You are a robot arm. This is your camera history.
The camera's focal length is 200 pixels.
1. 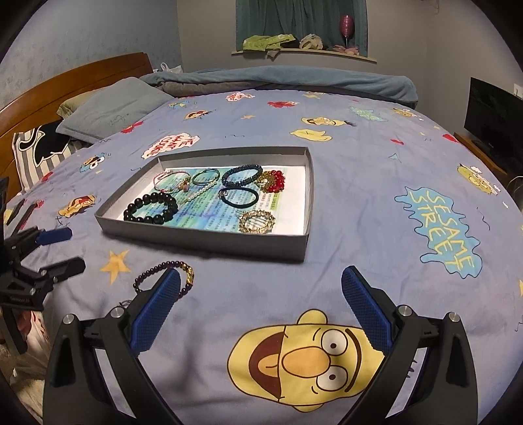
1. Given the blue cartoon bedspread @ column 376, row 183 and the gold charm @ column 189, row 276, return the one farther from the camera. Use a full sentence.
Between the blue cartoon bedspread @ column 376, row 183 and the gold charm @ column 189, row 276, the one lying at greater depth is the blue cartoon bedspread.
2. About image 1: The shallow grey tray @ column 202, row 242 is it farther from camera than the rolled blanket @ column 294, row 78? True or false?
false
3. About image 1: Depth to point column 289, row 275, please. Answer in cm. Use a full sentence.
The range from the camera to point column 289, row 275 is 16.9 centimetres.
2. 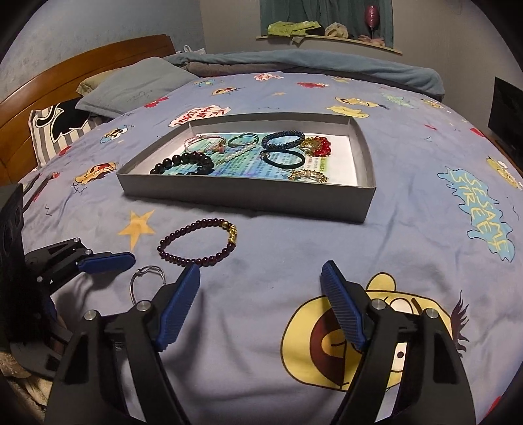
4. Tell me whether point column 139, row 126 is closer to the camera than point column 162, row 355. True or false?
false
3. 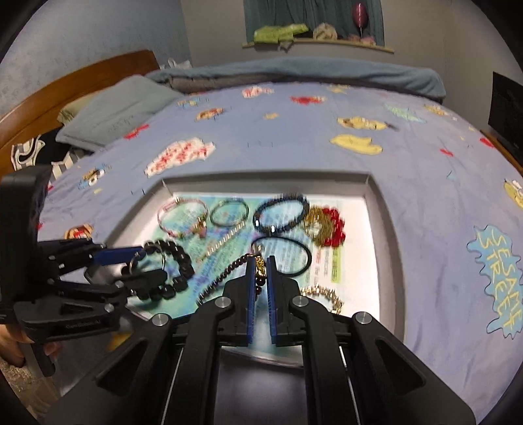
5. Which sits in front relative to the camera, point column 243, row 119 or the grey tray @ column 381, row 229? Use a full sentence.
Of the two, point column 243, row 119 and the grey tray @ column 381, row 229, the one nearest the camera is the grey tray @ column 381, row 229.
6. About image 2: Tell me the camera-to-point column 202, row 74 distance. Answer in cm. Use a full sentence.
The depth of point column 202, row 74 is 105.2 centimetres.
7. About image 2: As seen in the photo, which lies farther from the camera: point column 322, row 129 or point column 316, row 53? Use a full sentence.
Of the pair point column 322, row 129 and point column 316, row 53, the one farther out is point column 316, row 53.
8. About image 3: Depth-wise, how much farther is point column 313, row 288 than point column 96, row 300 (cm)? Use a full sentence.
Behind point column 96, row 300, at a greater camera distance, sits point column 313, row 288, by 5.5 centimetres.
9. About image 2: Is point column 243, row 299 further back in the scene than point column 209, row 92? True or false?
false
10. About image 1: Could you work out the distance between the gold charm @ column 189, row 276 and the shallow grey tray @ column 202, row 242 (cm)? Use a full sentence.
The distance of the gold charm @ column 189, row 276 from the shallow grey tray @ column 202, row 242 is about 3.6 centimetres.
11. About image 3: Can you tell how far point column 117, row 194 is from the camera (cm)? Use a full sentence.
From where the picture was taken, point column 117, row 194 is about 33.8 centimetres away.
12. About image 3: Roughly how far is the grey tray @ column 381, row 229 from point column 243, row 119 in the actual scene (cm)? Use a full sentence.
The distance from the grey tray @ column 381, row 229 to point column 243, row 119 is 47.8 centimetres.
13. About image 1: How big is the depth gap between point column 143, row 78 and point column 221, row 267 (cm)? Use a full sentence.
Subtracting the depth of point column 221, row 267 from that of point column 143, row 78 gives 90.7 centimetres.
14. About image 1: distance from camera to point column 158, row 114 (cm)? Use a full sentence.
Point column 158, row 114 has a depth from the camera of 78.8 centimetres.
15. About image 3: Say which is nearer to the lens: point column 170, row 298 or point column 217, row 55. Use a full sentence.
Comparing how far point column 170, row 298 and point column 217, row 55 are from the camera, the nearer is point column 170, row 298.
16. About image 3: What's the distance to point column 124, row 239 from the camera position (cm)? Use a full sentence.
The z-distance from the camera to point column 124, row 239 is 22.2 centimetres.
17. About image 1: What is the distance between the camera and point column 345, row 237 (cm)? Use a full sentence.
The estimated depth of point column 345, row 237 from the camera is 19.9 centimetres.
